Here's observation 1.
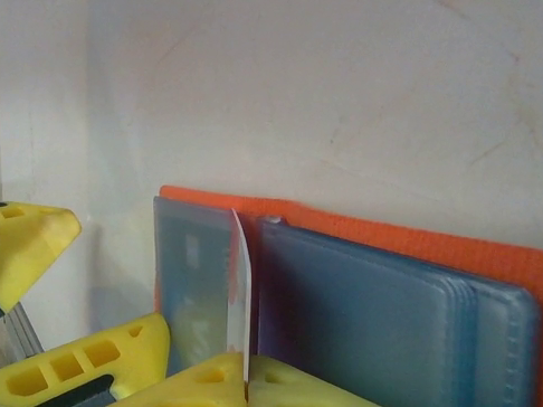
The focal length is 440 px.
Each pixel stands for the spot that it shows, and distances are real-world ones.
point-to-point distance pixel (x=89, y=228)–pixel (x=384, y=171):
210mm.
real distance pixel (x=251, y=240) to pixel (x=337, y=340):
38mm.
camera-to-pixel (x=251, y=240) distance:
121mm.
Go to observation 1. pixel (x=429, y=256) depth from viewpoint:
85mm.
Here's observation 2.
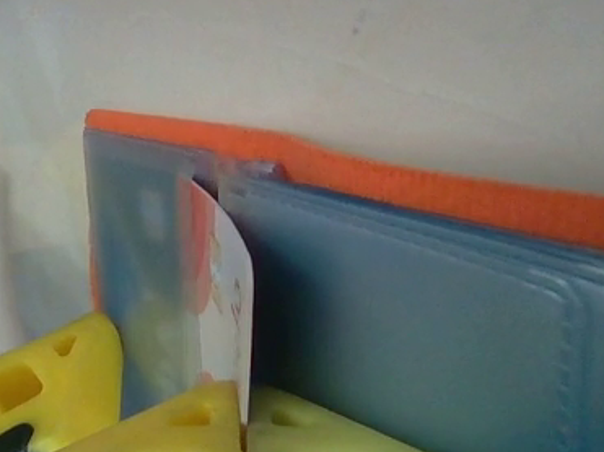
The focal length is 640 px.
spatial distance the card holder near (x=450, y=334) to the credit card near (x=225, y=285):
41mm.
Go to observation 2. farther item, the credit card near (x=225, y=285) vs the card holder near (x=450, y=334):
The credit card.
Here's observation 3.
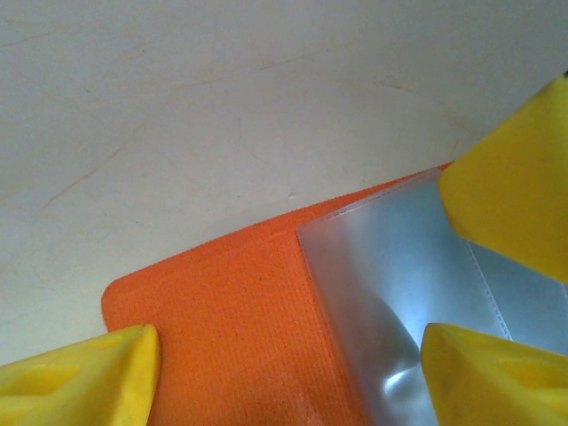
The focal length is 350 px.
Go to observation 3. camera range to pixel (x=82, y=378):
65mm.
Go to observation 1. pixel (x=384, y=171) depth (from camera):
93mm.
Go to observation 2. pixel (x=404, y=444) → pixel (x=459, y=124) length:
37mm.
